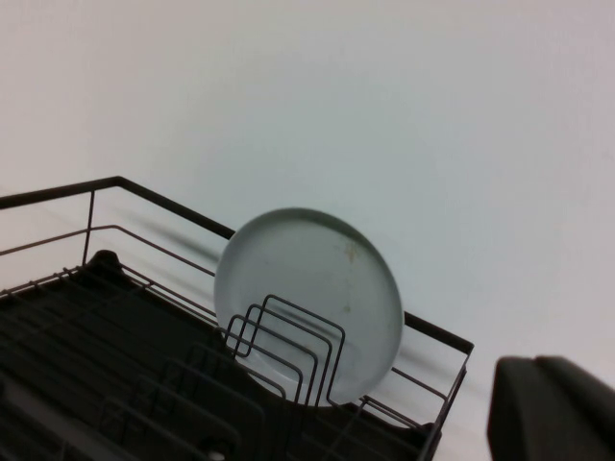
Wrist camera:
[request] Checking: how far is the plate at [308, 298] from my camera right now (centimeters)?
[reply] ~55.7 cm.
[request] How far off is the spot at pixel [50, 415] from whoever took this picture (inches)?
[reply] ~12.3 in.
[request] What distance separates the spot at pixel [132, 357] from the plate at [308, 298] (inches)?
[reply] ~6.8 in.
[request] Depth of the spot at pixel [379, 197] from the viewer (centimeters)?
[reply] ~59.4 cm.
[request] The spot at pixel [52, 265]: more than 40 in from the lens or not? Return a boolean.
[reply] False
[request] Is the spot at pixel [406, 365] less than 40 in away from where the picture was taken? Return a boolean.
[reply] True
